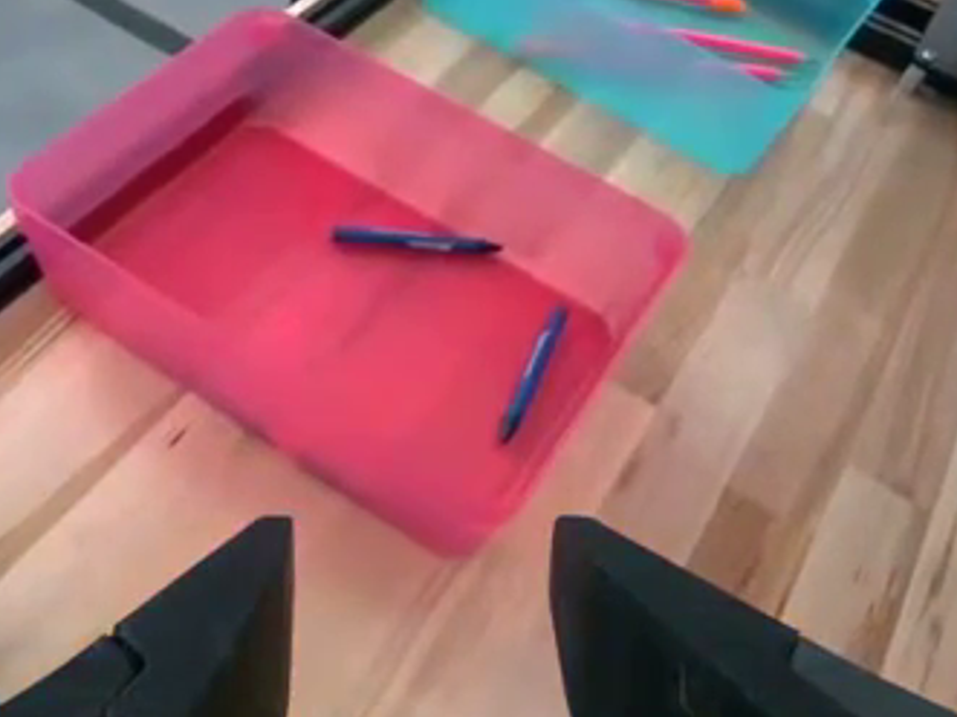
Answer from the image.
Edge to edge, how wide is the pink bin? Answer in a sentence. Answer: Measured across, the pink bin comes to 26.7 cm.
